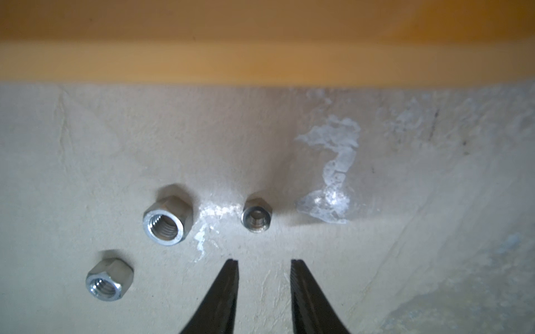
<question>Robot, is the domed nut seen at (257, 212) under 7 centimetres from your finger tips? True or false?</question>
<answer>True</answer>
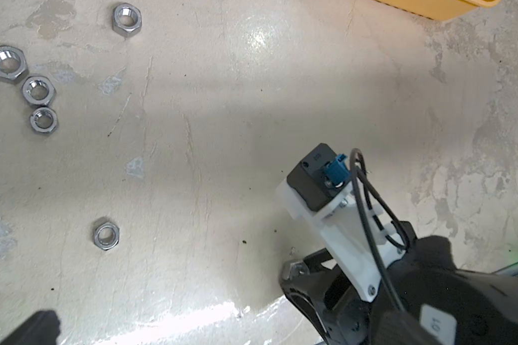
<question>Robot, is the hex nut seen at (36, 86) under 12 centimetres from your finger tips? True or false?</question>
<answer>False</answer>
